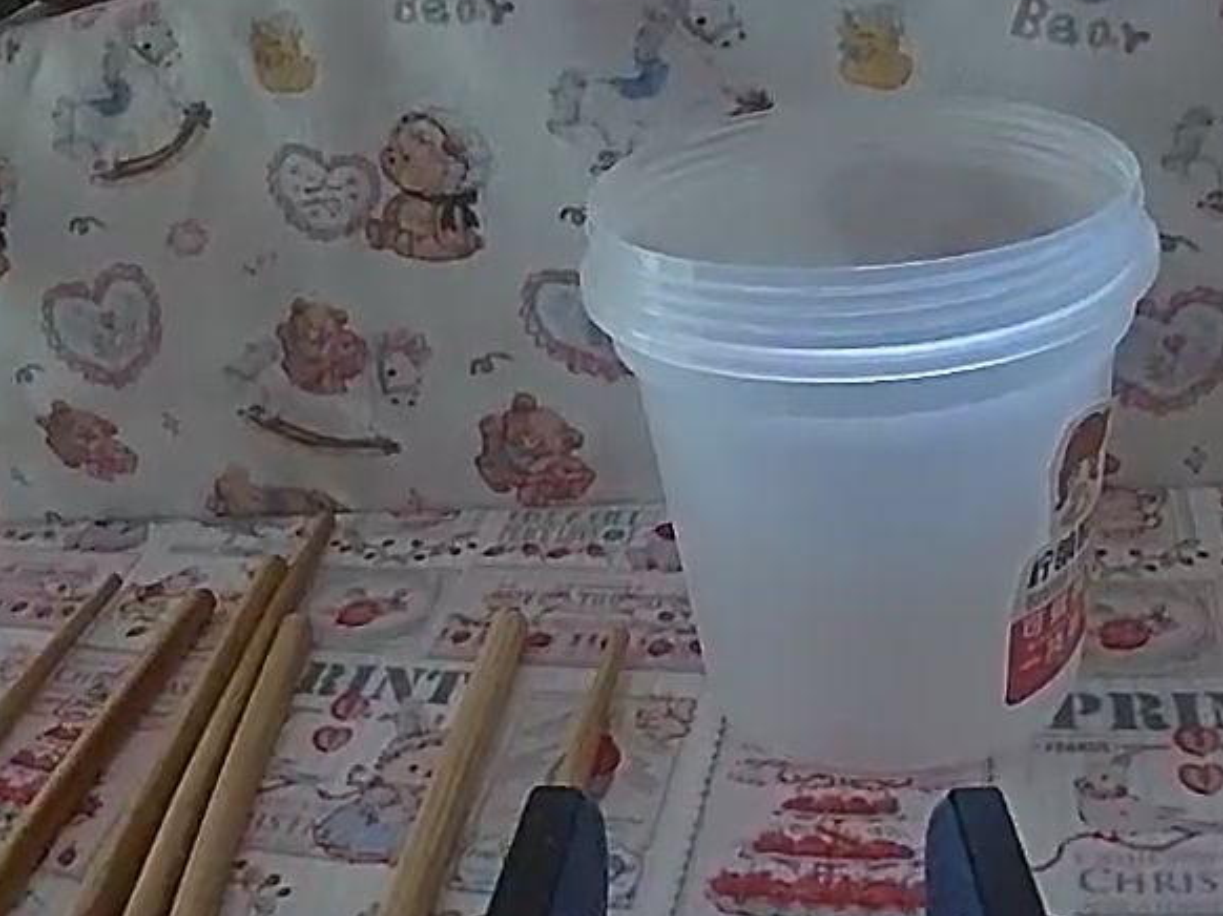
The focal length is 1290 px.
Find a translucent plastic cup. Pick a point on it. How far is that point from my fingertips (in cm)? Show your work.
Where the fingertips would meet: pixel (779, 847), depth: about 12.9 cm
Translucent plastic cup: pixel (866, 322), depth: about 18.0 cm
Forward = object depth - fingertip depth = 18.0 - 12.9 = 5.1 cm
Right of the fingertips: about 1.3 cm
Down from the fingertips: about -6.0 cm
Straight-line distance = sqrt(forward^2 + right^2 + down^2) = sqrt(5.1^2 + 1.3^2 + (-6.0)^2) = 8.0 cm
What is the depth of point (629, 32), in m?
0.259
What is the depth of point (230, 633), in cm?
28.8
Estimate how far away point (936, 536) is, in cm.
20.6
